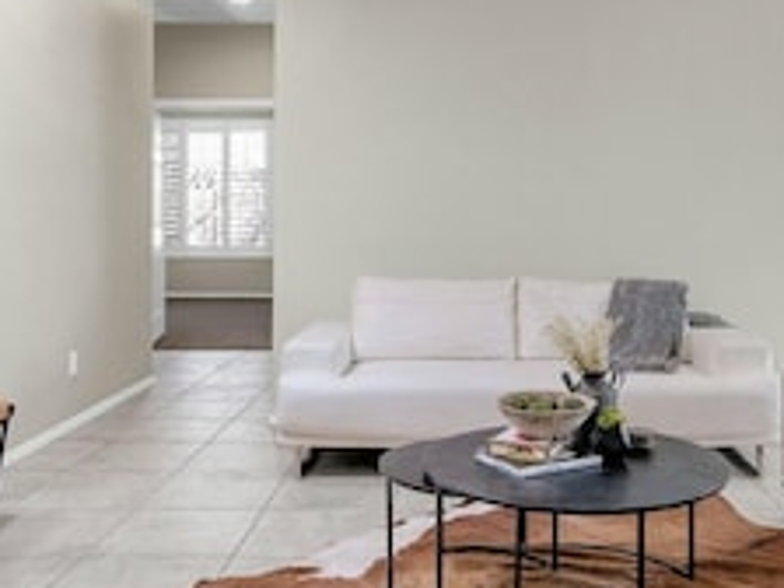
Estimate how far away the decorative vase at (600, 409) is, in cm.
309.6
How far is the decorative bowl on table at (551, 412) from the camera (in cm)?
294.5
